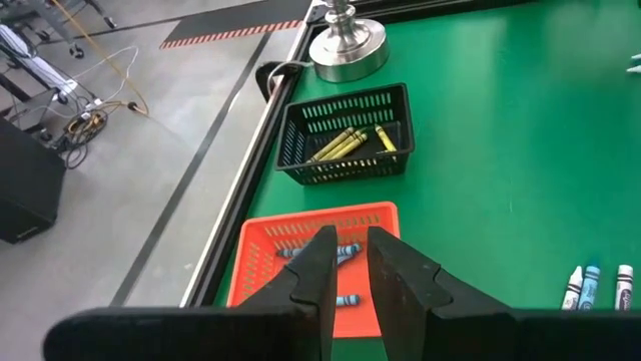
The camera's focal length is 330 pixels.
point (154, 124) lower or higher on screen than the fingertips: Higher.
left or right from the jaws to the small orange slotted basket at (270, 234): Left.
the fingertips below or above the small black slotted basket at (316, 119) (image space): Below.
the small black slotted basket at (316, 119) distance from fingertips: 13.5 inches.
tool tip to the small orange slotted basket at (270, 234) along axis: 7.9 inches.
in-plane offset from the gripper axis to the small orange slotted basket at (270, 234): Left: 2.6 inches and down: 4.3 inches.
